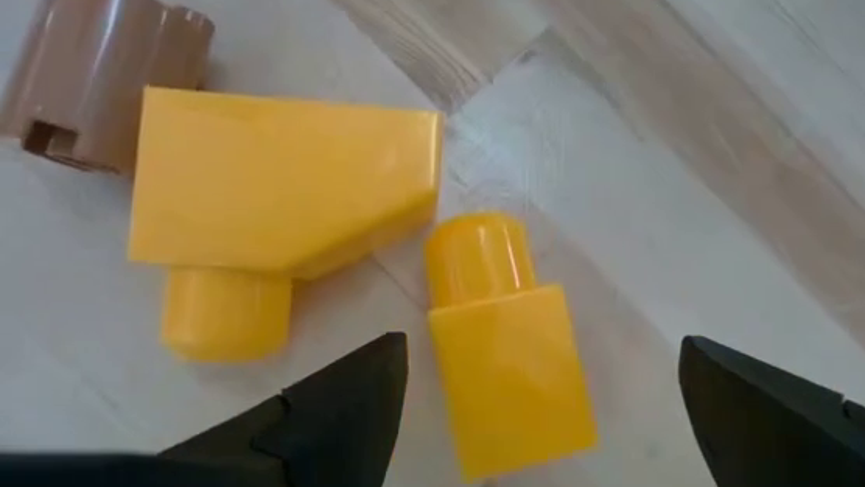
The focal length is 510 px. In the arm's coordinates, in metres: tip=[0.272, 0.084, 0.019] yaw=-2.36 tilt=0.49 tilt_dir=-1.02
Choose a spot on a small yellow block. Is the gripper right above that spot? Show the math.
Small yellow block: at (506, 347)
Going straight down, the gripper lands at: (543, 353)
Offset right in the picture ~ -0.008 m
Offset up in the picture ~ 0.001 m
Picture right, in the arm's axes = (cos(yaw), sin(yaw)) = (cos(-2.36), sin(-2.36)) = (-0.710, -0.704)
Picture up, in the arm's axes = (-sin(yaw), cos(yaw)) = (0.704, -0.710)
Move = offset right * picture right + offset up * picture up = -0.008 * (-0.710, -0.704) + 0.001 * (0.704, -0.710) = (0.006, 0.005) m
Goal = tip + move = (0.272, 0.084) + (0.006, 0.005) = (0.278, 0.089) m
Length of the move = sqrt(0.006**2 + 0.005**2) = 0.008 m
Lined up (within 0.02 m)? 0.008 < 0.02, so yes
